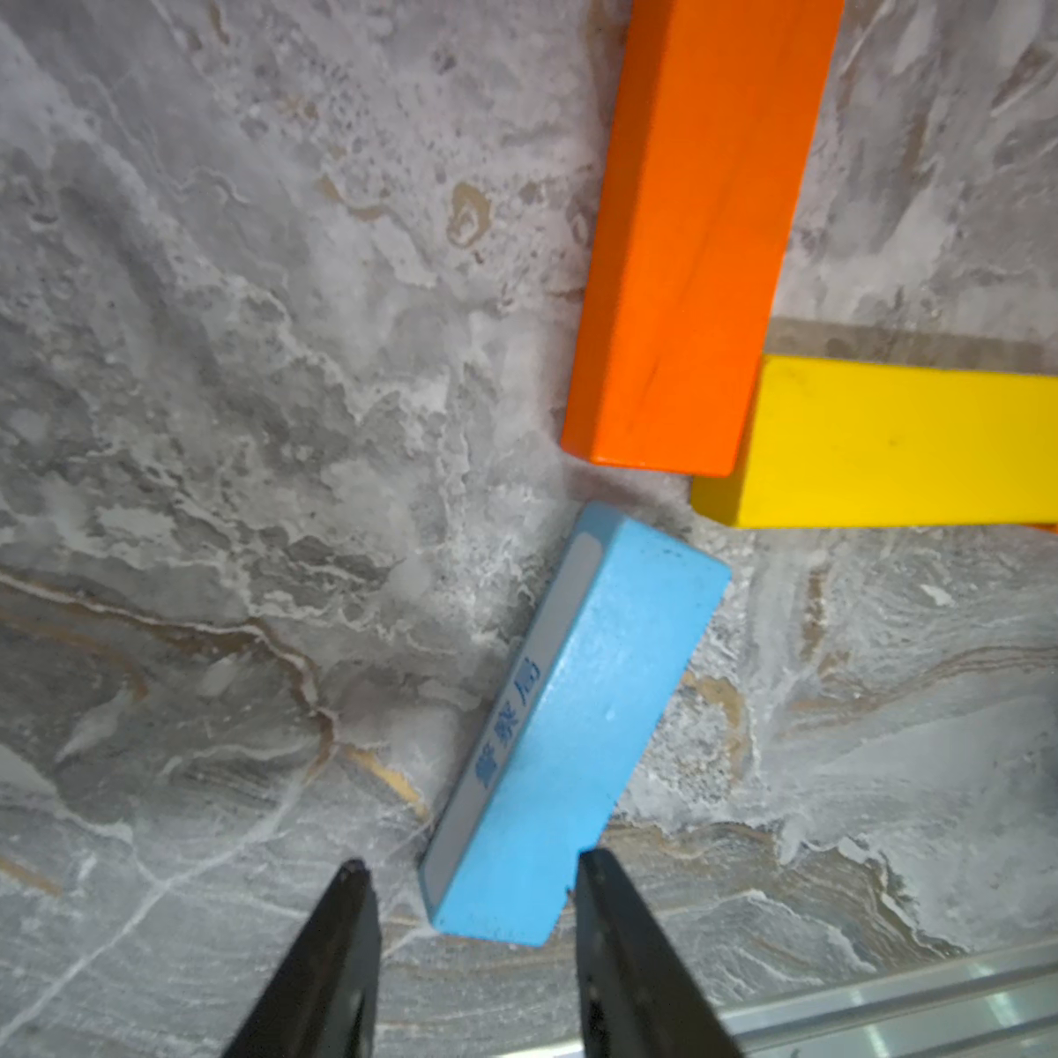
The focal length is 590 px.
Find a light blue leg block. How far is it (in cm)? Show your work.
Position in the image: (629, 600)
Edge pixels: (464, 936), (661, 533)
Apparent size = √((661 − 464)² + (936 − 533)²) = 449 px
Real size ≈ 8.5 cm
Distance from the camera = focal length × real size / apparent size = 590 × 8.5 / 449 = 11.2 cm
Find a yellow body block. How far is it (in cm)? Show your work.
Position in the image: (871, 443)
Edge pixels: (896, 525), (903, 367)
Apparent size = √((903 − 896)² + (525 − 367)²) = 158 px
Real size ≈ 2.9 cm
Distance from the camera = focal length × real size / apparent size = 590 × 2.9 / 158 = 10.8 cm
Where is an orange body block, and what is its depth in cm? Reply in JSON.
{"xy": [724, 68], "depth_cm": 8.6}
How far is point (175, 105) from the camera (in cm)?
8.2
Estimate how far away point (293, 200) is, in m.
0.089
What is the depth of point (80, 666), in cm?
9.9
